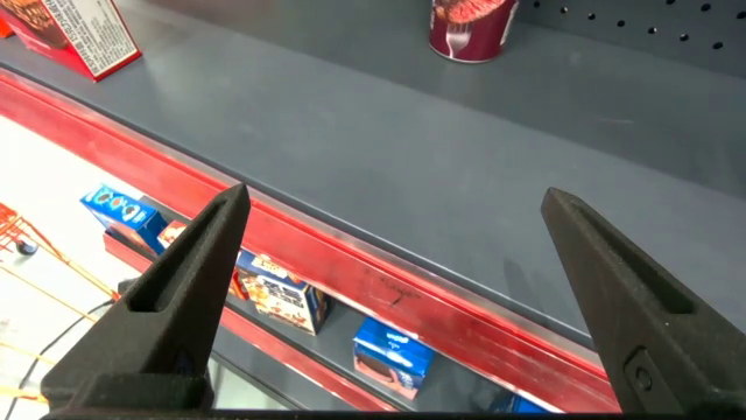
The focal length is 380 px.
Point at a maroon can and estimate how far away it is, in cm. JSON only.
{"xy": [470, 22], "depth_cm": 32.1}
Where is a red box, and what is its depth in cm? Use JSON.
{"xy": [74, 30], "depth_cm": 29.2}
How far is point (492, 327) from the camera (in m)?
0.215
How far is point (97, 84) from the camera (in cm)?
32.6
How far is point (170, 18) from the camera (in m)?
0.393
